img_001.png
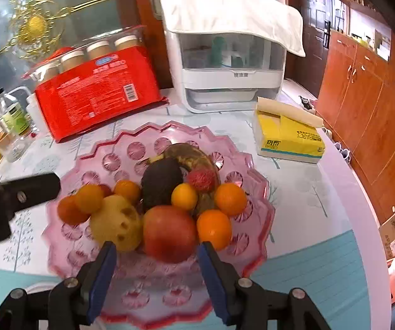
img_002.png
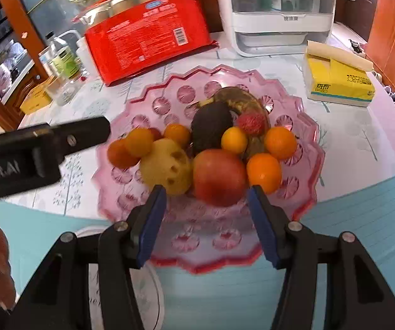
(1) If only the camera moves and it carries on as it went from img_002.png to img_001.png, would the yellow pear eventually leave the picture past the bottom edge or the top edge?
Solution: the bottom edge
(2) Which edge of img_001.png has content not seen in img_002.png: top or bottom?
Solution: top
